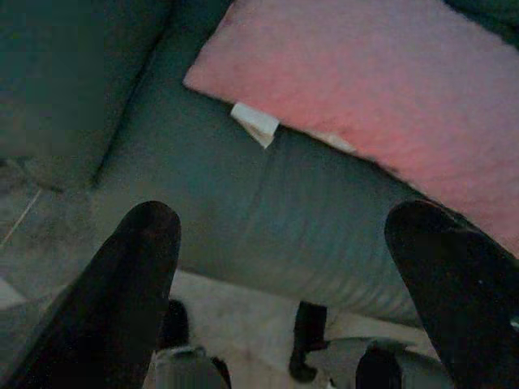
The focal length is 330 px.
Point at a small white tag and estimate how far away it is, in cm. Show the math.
Location: (260, 125)
Endpoints: (238, 102), (273, 136)
Span in the image = sqrt((273 - 238)**2 + (136 - 102)**2) = 49 px
True span ~ 4.8 cm
Distance = focal length * true span / span in the image = 330 * 4.8 / 49 = 32.3 cm
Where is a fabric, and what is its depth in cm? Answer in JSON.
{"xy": [413, 85], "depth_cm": 31.7}
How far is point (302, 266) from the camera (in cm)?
34.8
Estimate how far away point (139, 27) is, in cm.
27.8
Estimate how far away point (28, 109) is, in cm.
21.2
